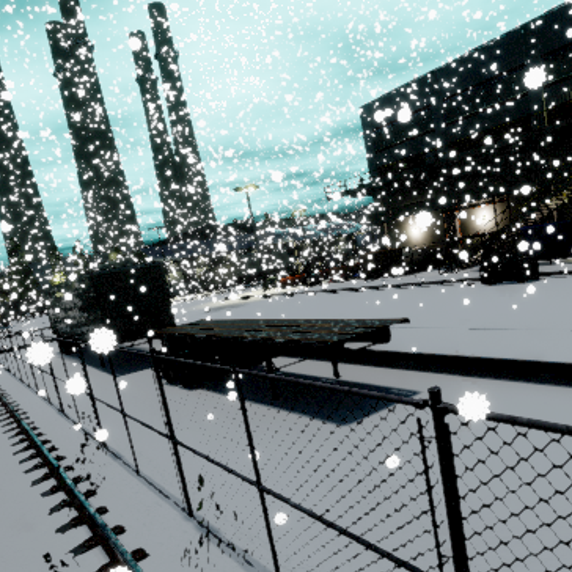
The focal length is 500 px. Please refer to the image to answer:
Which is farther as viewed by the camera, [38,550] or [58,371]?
[58,371]

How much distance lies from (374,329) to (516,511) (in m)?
4.81

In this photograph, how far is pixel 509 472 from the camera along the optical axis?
622cm

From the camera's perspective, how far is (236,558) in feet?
15.7

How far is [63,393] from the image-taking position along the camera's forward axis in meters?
16.4

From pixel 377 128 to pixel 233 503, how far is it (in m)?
44.1

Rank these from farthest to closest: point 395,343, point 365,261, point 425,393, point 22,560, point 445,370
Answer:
point 365,261 > point 395,343 > point 445,370 > point 425,393 > point 22,560

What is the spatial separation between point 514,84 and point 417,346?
2993 cm

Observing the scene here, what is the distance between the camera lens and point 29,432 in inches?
416

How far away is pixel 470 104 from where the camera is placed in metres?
38.2

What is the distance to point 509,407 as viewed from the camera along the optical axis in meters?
8.47

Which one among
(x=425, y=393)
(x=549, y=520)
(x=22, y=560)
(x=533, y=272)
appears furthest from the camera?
(x=533, y=272)

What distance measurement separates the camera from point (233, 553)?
4901 millimetres

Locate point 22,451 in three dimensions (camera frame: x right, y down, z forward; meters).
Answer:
(-5.15, 3.31, 9.96)

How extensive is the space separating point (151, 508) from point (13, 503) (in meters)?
2.56

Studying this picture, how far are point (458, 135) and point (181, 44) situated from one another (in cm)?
2721

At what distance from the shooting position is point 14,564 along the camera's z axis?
18.3 ft

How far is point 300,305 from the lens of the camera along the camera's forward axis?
104ft

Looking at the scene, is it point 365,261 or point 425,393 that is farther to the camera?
point 365,261

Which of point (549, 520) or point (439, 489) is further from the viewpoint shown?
point (439, 489)

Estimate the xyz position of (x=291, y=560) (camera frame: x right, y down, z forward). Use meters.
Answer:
(0.06, 2.71, 4.71)

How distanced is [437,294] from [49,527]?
2126 centimetres

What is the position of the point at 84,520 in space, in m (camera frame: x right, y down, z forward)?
(-2.53, 2.98, 6.23)
